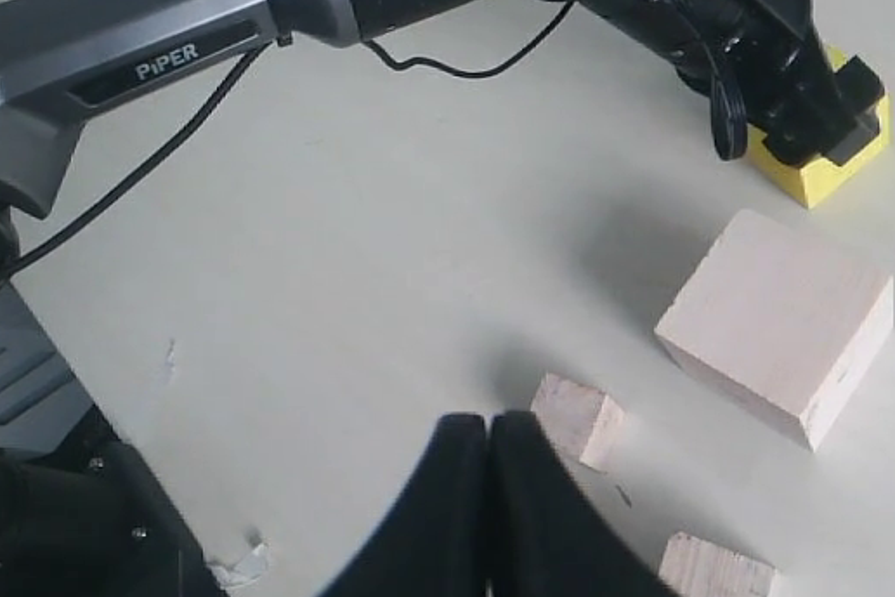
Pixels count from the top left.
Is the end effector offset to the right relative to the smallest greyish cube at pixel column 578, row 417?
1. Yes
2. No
2
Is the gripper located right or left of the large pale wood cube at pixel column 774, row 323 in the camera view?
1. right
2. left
2
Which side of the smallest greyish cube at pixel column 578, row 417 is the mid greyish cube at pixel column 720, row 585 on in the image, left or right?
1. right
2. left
1
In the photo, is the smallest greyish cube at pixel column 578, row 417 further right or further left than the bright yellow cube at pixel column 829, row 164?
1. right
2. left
2
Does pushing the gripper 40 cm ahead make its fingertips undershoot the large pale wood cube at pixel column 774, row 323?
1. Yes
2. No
2
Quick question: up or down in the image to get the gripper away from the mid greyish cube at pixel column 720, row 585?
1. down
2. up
2
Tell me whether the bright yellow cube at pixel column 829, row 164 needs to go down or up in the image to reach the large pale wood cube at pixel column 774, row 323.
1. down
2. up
1
